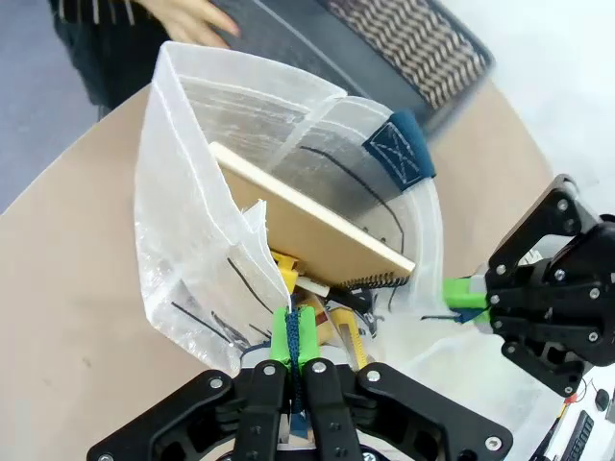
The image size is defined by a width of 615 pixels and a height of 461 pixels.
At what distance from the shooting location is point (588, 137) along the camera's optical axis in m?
0.914

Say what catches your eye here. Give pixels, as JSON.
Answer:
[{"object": "bag", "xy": [192, 221]}, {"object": "dark grey basket", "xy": [403, 43]}, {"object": "flat tan box", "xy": [307, 227]}]

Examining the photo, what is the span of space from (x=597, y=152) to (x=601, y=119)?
5.60 inches

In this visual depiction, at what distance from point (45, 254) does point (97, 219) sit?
0.238 feet

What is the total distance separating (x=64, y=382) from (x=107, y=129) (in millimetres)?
284

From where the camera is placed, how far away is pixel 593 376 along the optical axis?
740 millimetres

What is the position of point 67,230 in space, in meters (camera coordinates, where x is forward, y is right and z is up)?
(0.305, -0.262, 0.018)

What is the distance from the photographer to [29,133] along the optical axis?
3.401 feet

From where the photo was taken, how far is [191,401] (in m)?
0.094

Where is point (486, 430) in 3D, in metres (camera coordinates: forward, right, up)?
(0.077, 0.047, -0.050)

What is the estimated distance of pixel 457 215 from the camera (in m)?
0.503

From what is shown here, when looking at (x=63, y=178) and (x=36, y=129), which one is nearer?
(x=63, y=178)

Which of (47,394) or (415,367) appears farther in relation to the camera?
(415,367)

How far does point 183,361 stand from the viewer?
0.334m

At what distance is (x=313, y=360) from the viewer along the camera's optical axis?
4.52 inches

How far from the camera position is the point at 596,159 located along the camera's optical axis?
0.948 meters

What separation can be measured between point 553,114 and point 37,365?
1457 millimetres

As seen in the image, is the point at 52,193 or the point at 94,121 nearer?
the point at 52,193
